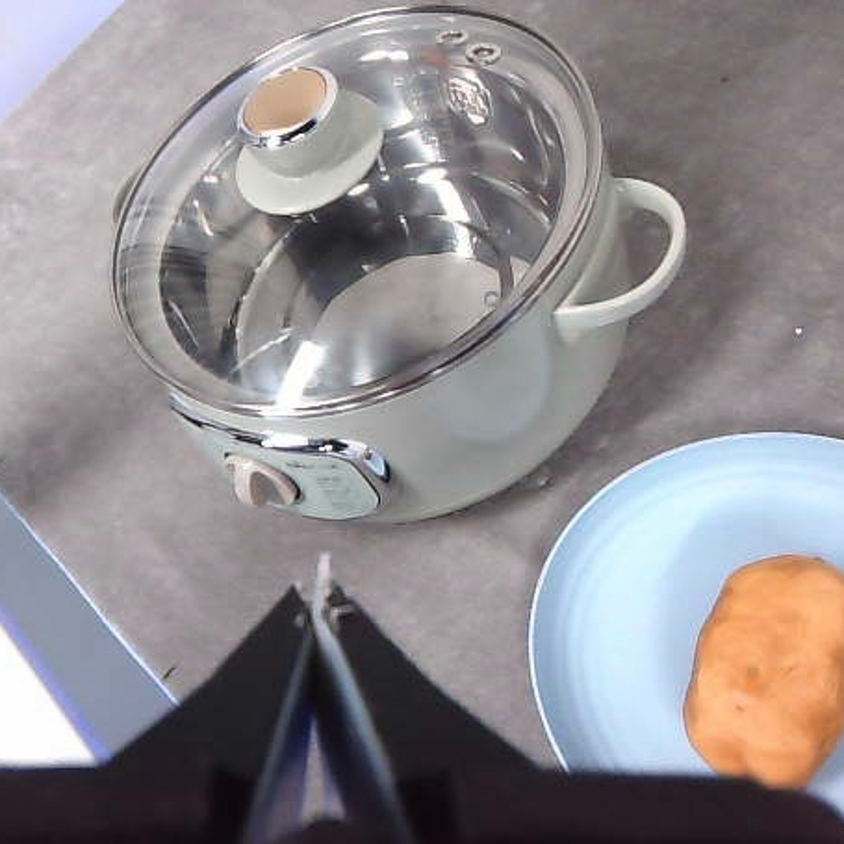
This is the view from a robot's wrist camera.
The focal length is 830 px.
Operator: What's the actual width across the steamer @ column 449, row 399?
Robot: 23.1 centimeters
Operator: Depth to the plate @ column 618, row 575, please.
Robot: 39.3 centimeters
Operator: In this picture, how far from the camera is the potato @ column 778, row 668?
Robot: 31.0 centimeters
